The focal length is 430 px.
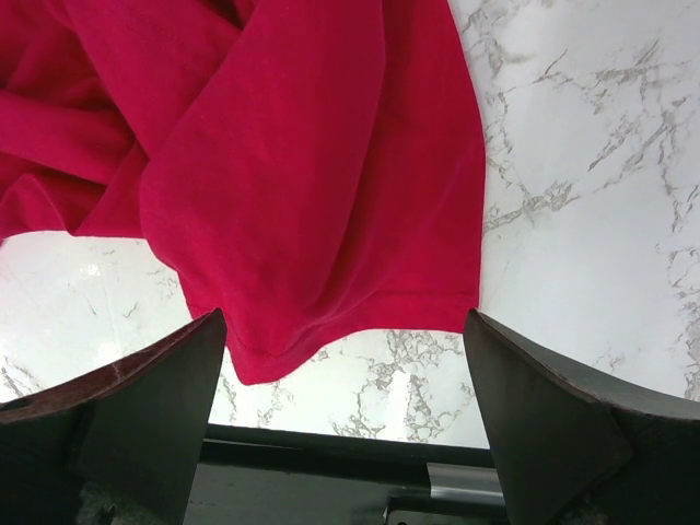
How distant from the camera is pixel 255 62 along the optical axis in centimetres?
14.9

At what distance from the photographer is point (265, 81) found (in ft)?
0.495

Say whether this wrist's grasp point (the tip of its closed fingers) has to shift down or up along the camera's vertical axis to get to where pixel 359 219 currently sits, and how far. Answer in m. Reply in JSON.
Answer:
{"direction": "up", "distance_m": 0.039}

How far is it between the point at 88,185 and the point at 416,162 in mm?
147

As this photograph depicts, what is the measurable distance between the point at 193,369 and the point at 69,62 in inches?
5.70

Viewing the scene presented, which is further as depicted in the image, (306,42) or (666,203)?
(666,203)

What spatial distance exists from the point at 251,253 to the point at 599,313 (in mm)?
180

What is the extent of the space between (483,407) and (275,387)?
0.155 metres

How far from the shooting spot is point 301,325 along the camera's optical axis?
17.5cm

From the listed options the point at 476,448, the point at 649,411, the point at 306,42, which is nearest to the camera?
the point at 649,411

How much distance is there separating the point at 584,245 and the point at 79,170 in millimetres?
233

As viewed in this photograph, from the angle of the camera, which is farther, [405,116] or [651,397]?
[405,116]

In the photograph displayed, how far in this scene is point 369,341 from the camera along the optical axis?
23.8 centimetres

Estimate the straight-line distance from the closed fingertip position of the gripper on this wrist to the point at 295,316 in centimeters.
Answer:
3.1

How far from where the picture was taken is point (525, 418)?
10.0cm

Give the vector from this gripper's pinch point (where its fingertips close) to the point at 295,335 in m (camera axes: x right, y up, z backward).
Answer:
(-0.020, -0.009, -0.029)

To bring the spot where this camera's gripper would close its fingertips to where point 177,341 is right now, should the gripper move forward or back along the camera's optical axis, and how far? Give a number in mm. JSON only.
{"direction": "back", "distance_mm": 35}

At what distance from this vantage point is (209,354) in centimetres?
13.4

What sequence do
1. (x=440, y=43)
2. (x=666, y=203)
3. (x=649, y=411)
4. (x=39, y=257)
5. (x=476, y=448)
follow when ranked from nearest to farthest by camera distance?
(x=649, y=411) → (x=440, y=43) → (x=666, y=203) → (x=39, y=257) → (x=476, y=448)

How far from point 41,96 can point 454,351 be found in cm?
22.8

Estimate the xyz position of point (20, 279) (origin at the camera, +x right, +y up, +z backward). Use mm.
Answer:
(-184, -9, -238)

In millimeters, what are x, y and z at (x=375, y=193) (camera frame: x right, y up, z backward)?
(12, 29, -178)

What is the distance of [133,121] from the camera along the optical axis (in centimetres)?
17.5

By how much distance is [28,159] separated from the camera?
17.6 cm

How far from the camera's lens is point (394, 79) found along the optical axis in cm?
17.8

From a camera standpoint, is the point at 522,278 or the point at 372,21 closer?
the point at 372,21

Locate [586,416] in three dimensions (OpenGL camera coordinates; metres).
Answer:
(0.042, -0.027, -0.074)
